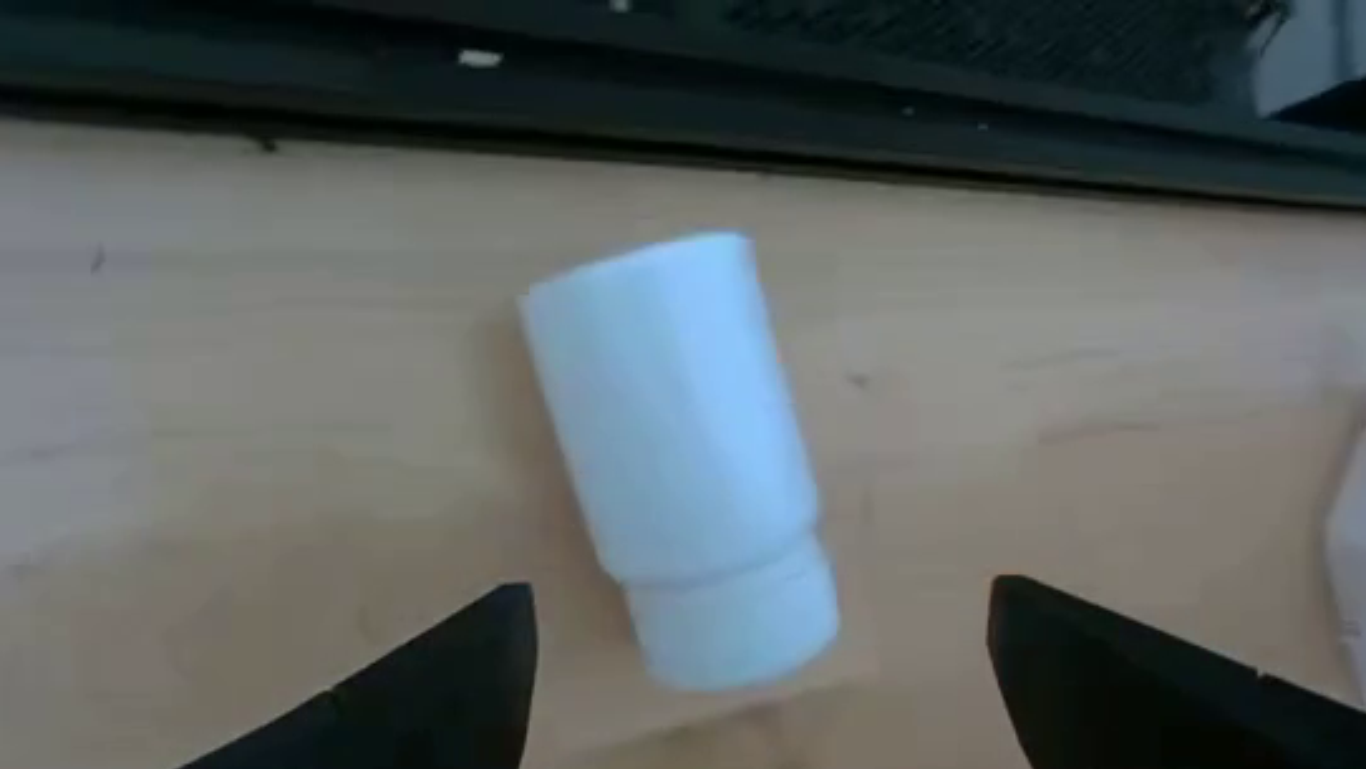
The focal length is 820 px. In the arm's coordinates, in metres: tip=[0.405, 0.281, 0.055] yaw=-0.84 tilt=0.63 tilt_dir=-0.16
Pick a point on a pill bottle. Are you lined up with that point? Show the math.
Pill bottle: at (681, 455)
Where the gripper would land if it went straight down: (652, 580)
Offset right in the image: about 0.001 m
Offset up in the image: about 0.021 m
Image right, in the arm's axes = (cos(yaw), sin(yaw)) = (cos(-0.84), sin(-0.84)) = (0.667, -0.745)
Image up, in the arm's axes = (-sin(yaw), cos(yaw)) = (0.745, 0.667)
Move = offset right * image right + offset up * image up = 0.001 * (0.667, -0.745) + 0.021 * (0.745, 0.667) = (0.016, 0.013) m
Target = tip + move = (0.405, 0.281) + (0.016, 0.013) = (0.421, 0.294) m
Length of the move = sqrt(0.016^2 + 0.013^2) = 0.021 m
Lined up (within 0.02 m)? 0.021 >= 0.02, so no
